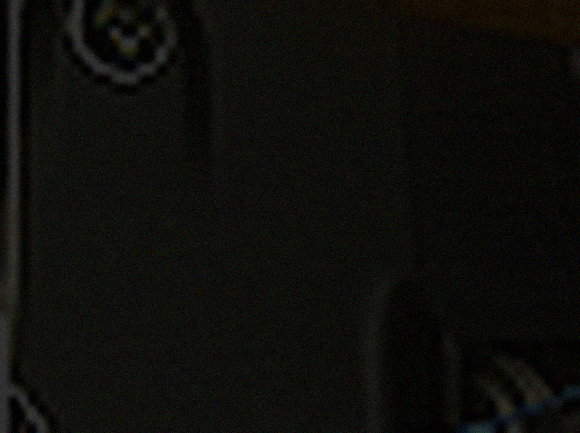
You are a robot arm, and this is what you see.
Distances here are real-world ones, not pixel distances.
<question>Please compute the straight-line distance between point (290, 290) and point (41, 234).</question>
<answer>12.9 cm</answer>
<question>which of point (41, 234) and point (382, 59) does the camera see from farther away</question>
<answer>point (382, 59)</answer>
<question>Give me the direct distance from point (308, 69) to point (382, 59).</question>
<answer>5.0 cm</answer>
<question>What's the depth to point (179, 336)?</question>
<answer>44.2 cm</answer>
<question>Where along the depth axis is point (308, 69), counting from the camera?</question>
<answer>51.0 cm</answer>
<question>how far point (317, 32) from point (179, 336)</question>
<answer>20.4 cm</answer>
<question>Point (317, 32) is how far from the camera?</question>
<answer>52.0 cm</answer>
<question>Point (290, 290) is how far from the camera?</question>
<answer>46.4 cm</answer>
